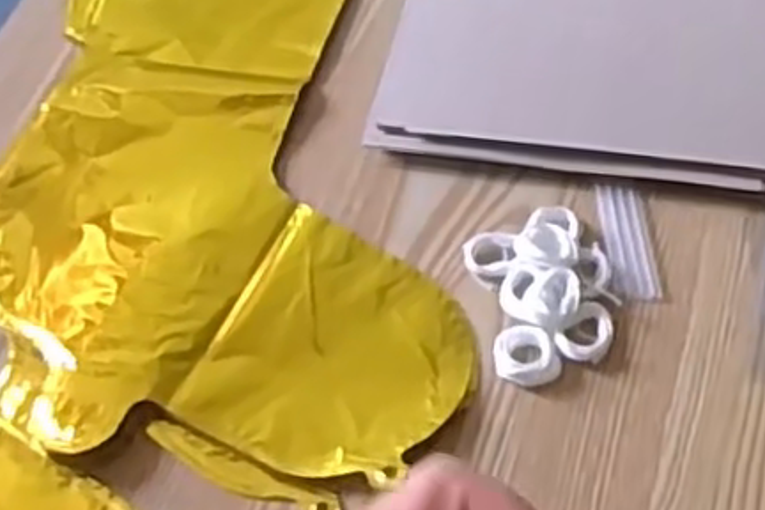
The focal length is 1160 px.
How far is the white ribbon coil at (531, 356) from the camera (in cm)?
49.5
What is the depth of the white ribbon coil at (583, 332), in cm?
49.7
